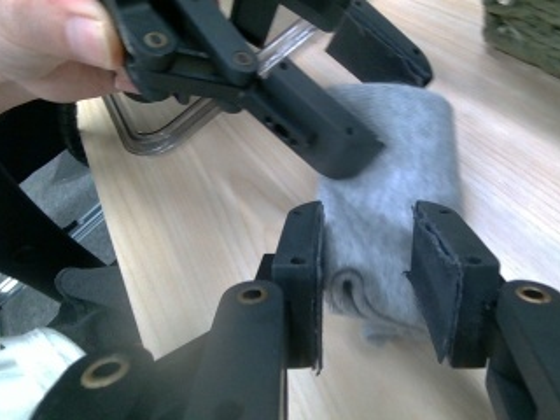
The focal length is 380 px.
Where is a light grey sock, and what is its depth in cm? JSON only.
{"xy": [408, 175], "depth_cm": 9.8}
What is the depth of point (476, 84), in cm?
16.5
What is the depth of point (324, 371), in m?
0.13
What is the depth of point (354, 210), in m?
0.10
